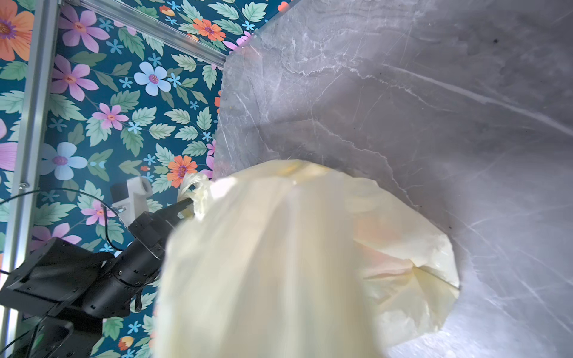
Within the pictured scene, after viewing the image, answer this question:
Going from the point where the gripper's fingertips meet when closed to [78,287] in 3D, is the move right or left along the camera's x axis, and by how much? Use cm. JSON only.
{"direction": "left", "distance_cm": 28.3}

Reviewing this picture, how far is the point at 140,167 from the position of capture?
61.0 cm

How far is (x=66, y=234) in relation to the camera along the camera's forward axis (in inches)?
20.42

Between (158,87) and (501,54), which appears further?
(158,87)

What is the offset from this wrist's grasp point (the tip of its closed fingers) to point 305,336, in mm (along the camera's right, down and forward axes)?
(6, 48, 36)

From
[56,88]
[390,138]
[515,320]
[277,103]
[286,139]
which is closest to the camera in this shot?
[515,320]

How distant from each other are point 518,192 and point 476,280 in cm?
7.8

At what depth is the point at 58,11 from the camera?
0.474 meters

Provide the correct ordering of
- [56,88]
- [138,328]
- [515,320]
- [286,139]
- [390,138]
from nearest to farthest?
[515,320] < [390,138] < [286,139] < [56,88] < [138,328]

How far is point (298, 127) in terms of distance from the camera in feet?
1.206

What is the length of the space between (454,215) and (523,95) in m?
0.108

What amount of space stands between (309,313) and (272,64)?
1.467ft

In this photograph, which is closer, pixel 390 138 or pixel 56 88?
pixel 390 138

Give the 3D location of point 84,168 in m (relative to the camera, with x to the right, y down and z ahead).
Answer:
(-0.562, -0.016, 0.534)

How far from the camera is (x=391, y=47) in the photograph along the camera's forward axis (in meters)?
0.252

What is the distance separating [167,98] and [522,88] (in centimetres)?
77.2

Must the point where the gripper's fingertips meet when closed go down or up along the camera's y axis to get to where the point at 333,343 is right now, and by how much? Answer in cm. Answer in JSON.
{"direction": "down", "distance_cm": 6.3}

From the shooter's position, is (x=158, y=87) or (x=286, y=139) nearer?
(x=286, y=139)

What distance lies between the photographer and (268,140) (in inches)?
17.18

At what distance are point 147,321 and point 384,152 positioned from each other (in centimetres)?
88.2

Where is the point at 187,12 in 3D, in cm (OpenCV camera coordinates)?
(-28.1, -39.2, 52.1)

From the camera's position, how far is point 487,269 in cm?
17.2

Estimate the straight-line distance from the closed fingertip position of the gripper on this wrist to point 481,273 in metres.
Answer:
0.182

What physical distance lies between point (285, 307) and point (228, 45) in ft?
2.224

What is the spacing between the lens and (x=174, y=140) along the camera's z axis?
659mm

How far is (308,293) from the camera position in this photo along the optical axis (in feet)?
0.566

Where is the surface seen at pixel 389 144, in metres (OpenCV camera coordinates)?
(0.114, -0.034, 0.242)
